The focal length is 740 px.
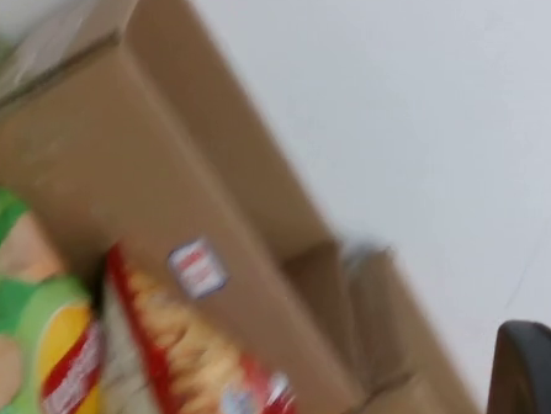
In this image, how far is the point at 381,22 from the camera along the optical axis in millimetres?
603

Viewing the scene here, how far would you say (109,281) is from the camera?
0.42 m

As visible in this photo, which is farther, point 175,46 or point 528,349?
point 175,46

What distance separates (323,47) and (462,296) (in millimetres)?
299

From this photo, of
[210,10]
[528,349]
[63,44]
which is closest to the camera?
[528,349]

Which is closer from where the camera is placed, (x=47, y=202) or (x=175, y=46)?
(x=47, y=202)

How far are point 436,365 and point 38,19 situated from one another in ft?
1.64

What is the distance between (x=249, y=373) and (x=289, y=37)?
30.1 centimetres

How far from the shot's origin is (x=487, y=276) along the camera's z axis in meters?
0.74

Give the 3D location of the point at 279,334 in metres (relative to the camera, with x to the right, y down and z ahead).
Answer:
(0.002, 0.082, 0.482)

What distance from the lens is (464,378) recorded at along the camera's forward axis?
0.78 metres

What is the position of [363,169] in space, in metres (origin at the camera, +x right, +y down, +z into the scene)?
(0.079, -0.034, 0.674)

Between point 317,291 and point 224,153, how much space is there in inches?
5.75

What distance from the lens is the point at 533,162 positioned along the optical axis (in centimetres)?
67.2

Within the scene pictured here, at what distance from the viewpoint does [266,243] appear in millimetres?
704

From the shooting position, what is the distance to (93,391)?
1.273 feet

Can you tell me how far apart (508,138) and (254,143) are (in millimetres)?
223

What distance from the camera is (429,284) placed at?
29.23 inches

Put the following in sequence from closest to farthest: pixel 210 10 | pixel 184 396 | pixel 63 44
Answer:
pixel 184 396
pixel 63 44
pixel 210 10

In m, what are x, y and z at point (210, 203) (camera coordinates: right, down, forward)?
(-0.038, -0.002, 0.430)

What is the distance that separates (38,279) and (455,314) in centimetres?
49.4

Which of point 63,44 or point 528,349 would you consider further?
point 63,44

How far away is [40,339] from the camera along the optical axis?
14.34 inches
